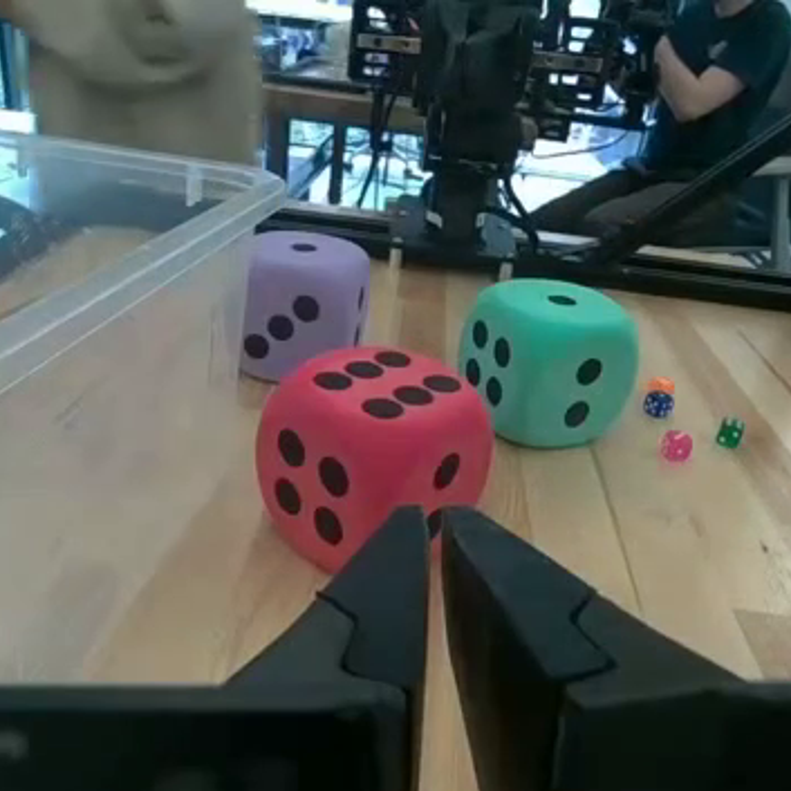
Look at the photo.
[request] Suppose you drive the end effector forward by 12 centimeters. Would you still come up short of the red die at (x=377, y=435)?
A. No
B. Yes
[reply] B. Yes
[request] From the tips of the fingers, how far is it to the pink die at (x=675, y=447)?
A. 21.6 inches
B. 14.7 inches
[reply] B. 14.7 inches
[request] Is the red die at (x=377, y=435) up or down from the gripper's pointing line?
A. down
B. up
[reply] A. down
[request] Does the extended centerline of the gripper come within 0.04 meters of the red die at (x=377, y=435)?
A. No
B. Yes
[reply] A. No
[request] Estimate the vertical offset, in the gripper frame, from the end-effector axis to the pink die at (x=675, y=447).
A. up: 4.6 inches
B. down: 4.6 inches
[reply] B. down: 4.6 inches
